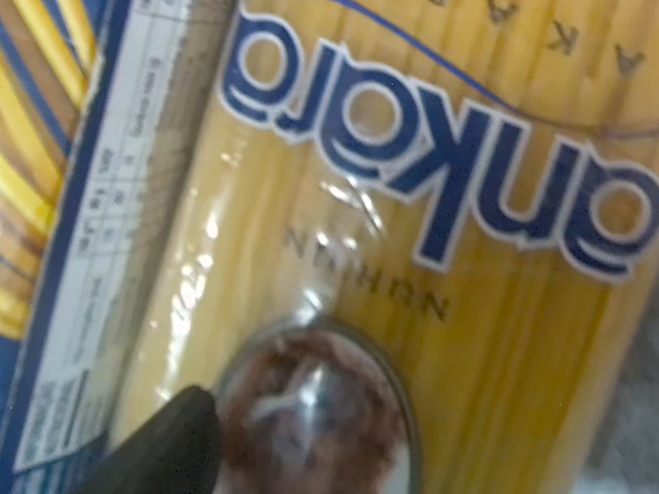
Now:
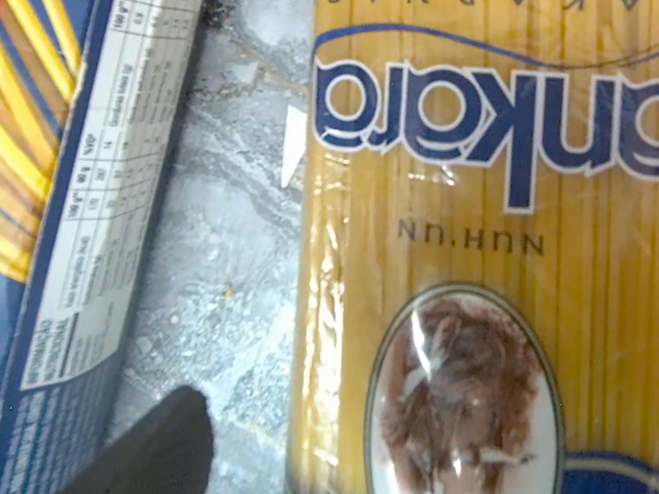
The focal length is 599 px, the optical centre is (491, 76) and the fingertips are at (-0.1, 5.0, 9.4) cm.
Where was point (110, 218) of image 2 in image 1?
[129, 251]
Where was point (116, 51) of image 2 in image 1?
[141, 39]
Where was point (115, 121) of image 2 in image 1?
[138, 130]
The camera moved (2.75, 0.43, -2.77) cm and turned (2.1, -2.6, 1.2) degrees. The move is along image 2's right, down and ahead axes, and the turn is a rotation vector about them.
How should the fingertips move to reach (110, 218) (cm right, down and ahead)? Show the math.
Same point in image 1: (129, 251)
Lens distortion: small
With the camera's turn undone = (129, 251) rotated by (-2.1, 2.6, -1.2) degrees = (165, 277)
Disparity in y = 277 - 218 = 59 px
Pixels from centre = 277 - 76 = 201 px
Depth = (focal length · move down - pixels from centre · move ahead) / disparity = (599 · 0.43 - 201 · (-2.77)) / 59 = (257.57 - (-556.77)) / 59 = 814.34 / 59 = 13.8 cm
Right of the camera ≈ -8.8 cm
Down from the camera ≈ 3.1 cm
Offset = (right, down, depth) - fingertips = (-8.8, 3.1, 13.8) - (-0.1, 5.0, 9.4) = (-8.7, -1.9, 4.4) cm
Between the fingers? no
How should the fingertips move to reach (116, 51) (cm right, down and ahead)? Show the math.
Same point in image 1: (141, 39)
Lens distortion: small
With the camera's turn undone = (141, 39) rotated by (-2.1, 2.6, -1.2) degrees = (177, 69)
Disparity in x = 177 - 116 = 61 px
Pixels from centre = 177 - 491 = -314 px
Depth = (focal length · move right - pixels from centre · move ahead) / disparity = (599 · 2.75 - (-314) · (-2.77)) / 61 = (1647.25 - 869.78) / 61 = 777.47 / 61 = 12.7 cm
Right of the camera = (x - centre x) · depth / focal length = (116 - 491) · 12.7 / 599 = -8.0 cm
Down from the camera = (y - centre y) · depth / focal length = (51 - 76) · 12.7 / 599 = -0.5 cm
Offset = (right, down, depth) - fingertips = (-8.0, -0.5, 12.7) - (-0.1, 5.0, 9.4) = (-7.9, -5.5, 3.3) cm
Between the fingers? no
